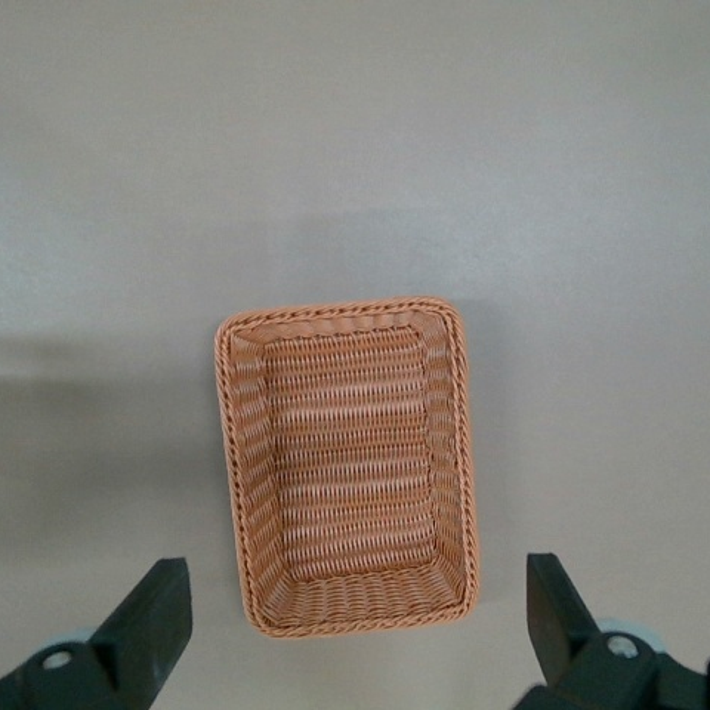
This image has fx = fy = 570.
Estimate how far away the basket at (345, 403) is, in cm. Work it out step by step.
Real size ~ 34.2 cm
Opposite edges: (336, 305), (363, 631)
Apparent size = sqrt((363 - 336)**2 + (631 - 305)**2) = 327 px
Depth = focal length * real size / apparent size = 570 * 34.2 / 327 = 59.6 cm
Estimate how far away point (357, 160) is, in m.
0.599
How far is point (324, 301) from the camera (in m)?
0.614
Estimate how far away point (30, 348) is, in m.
0.609
